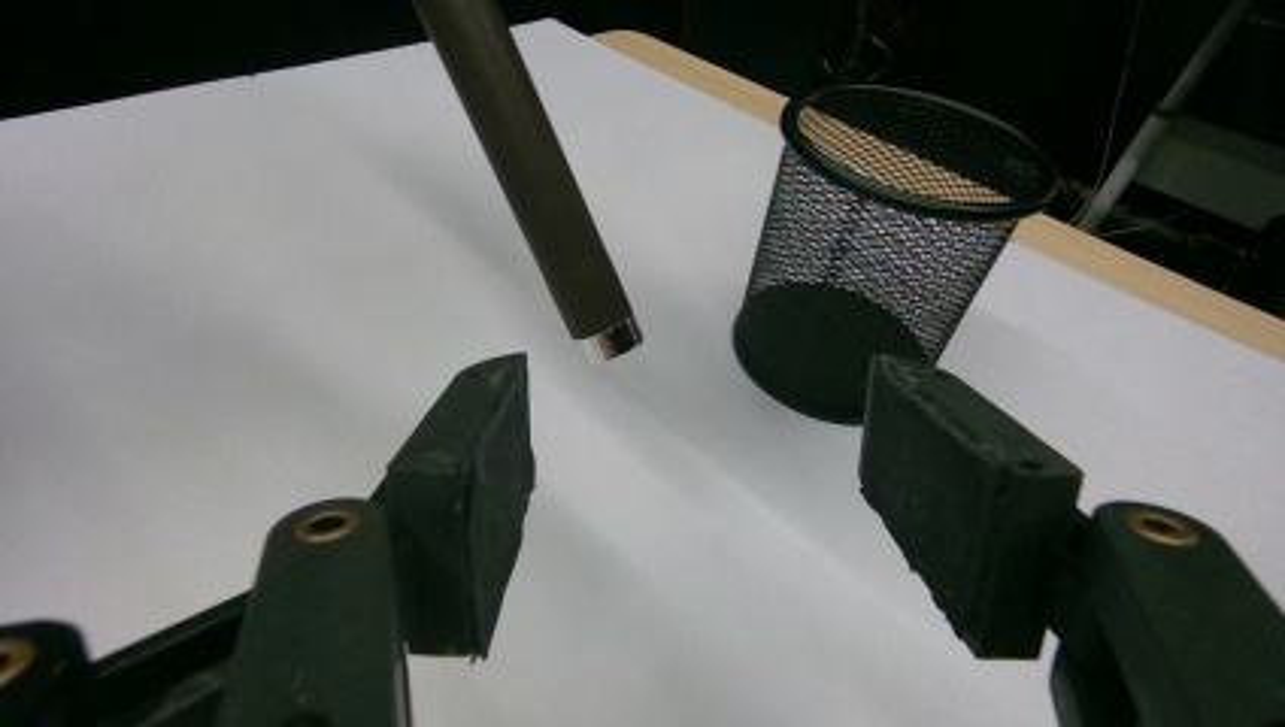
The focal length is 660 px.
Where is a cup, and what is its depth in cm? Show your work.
Location: (828, 307)
Opposite edges: (758, 382), (952, 104)
Size in the image = sqrt((952 - 758)**2 + (382 - 104)**2) = 339 px
Real size ~ 12.7 cm
Depth = focal length * real size / size in the image = 660 * 12.7 / 339 = 24.7 cm
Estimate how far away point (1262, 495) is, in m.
0.253
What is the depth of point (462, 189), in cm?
34.6
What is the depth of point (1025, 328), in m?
0.313
